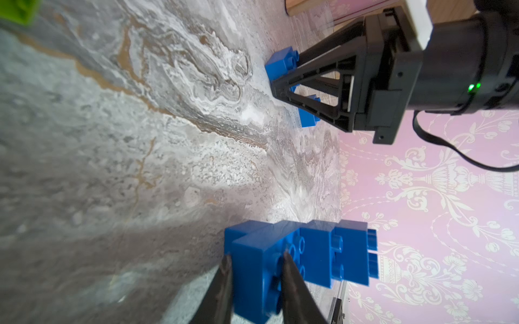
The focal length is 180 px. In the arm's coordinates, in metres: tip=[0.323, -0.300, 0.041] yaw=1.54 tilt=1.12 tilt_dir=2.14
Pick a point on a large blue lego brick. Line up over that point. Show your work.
Large blue lego brick: at (258, 249)
Where the gripper would land: (216, 249)
Offset right in the image ≈ -0.010 m (measured in the arm's xy plane; from this camera angle, the point appears right of the landing spot)
Offset up in the image ≈ 0.011 m
Image right, in the arm's axes = (cos(yaw), sin(yaw)) = (cos(1.54), sin(1.54)) = (0.031, 1.000)
Image up, in the arm's axes = (-sin(yaw), cos(yaw)) = (-1.000, 0.031)
Move = offset right * image right + offset up * image up = -0.010 * (0.031, 1.000) + 0.011 * (-1.000, 0.031) = (-0.011, -0.010) m
Target = tip + move = (0.323, -0.300) + (-0.011, -0.010) = (0.312, -0.310) m
Distance to move = sqrt((-0.011)^2 + (-0.010)^2) = 0.015 m
Lined up before moving (within 0.02 m)? 0.015 < 0.02, so yes
